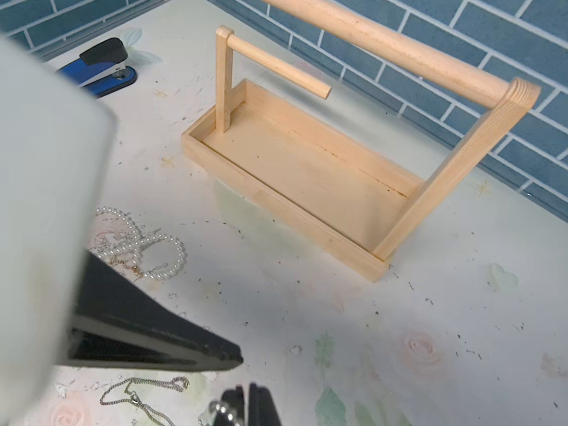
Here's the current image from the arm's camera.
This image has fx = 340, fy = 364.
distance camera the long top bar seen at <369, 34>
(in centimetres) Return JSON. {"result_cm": 25.8}
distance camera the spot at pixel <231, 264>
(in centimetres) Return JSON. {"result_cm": 40.9}
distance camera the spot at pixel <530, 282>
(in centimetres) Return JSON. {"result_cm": 49.4}
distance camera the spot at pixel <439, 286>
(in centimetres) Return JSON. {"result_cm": 46.0}
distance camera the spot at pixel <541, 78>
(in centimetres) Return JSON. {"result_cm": 49.8}
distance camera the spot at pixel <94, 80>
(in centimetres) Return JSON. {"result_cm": 48.5}
